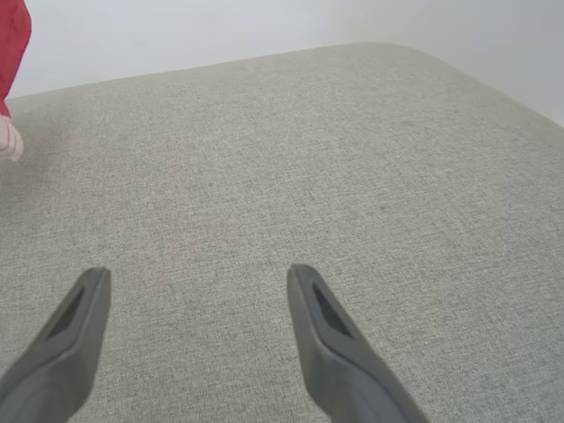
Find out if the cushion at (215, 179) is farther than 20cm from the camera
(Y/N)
Y
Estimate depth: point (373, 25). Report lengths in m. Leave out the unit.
0.692
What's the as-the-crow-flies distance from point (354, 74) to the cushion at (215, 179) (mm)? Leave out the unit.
215
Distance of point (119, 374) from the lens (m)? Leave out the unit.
0.179
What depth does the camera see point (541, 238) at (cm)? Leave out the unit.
25.1
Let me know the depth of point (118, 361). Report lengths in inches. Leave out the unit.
7.2
